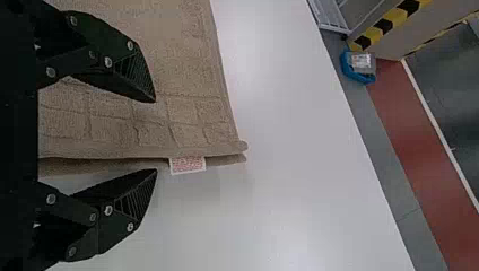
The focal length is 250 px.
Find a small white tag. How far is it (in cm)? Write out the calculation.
Position in the image: (185, 165)
Edge pixels: (169, 166), (204, 163)
Span in pixels = √((204 − 169)² + (166 − 163)²) = 35 px
Physical span ≈ 2.8 cm
Depth = focal length × physical span ÷ span in pixels = 250 × 2.8 ÷ 35 = 20.0 cm
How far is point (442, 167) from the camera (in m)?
2.155
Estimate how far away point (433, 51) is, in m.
3.238
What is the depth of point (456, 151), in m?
2.421
